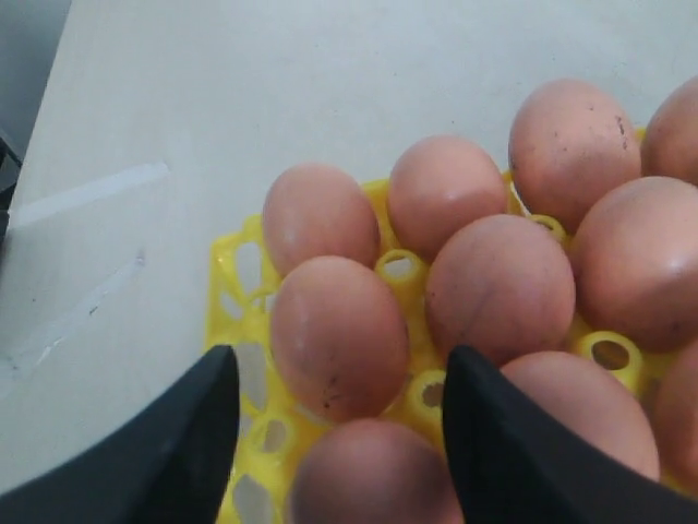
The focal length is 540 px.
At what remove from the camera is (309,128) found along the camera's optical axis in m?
0.333

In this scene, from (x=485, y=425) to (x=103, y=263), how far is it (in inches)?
9.88

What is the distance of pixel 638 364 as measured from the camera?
0.471 ft

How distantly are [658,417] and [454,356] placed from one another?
6.6cm

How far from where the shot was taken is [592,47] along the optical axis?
329 mm

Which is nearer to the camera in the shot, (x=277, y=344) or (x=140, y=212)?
(x=277, y=344)

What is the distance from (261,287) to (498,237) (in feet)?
0.314

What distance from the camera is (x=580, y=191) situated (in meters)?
0.179

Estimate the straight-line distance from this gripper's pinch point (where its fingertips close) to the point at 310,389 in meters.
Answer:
0.014

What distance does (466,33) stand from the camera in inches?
14.57

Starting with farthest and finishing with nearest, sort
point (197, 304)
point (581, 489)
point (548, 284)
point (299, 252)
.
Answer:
point (197, 304) → point (299, 252) → point (548, 284) → point (581, 489)

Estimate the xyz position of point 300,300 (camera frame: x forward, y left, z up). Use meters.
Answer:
(0.135, 0.012, -0.015)

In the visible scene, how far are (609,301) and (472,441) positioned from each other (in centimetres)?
7.7

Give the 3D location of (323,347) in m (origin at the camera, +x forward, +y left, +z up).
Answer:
(0.128, 0.006, -0.026)

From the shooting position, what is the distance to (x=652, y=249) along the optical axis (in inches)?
5.64

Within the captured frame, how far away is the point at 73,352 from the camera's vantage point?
253 mm

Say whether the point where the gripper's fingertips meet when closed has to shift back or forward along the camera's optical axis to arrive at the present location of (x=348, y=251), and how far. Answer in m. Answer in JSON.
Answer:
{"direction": "forward", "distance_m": 0.050}

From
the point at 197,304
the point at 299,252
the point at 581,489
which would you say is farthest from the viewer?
the point at 197,304

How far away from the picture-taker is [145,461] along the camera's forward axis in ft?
0.241

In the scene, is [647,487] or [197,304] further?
[197,304]

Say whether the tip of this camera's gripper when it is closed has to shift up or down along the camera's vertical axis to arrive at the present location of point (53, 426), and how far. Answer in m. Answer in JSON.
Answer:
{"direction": "down", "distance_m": 0.047}

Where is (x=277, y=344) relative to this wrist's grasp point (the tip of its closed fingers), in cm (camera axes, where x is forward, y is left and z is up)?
(1.6, 1.7, 0.5)

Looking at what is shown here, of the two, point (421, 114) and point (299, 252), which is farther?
point (421, 114)

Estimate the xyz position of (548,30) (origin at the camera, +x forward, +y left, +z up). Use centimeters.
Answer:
(35.2, -13.0, 13.6)

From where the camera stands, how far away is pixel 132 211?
0.314 m

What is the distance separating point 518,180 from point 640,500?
14.6 centimetres

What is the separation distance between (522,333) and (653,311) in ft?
0.146
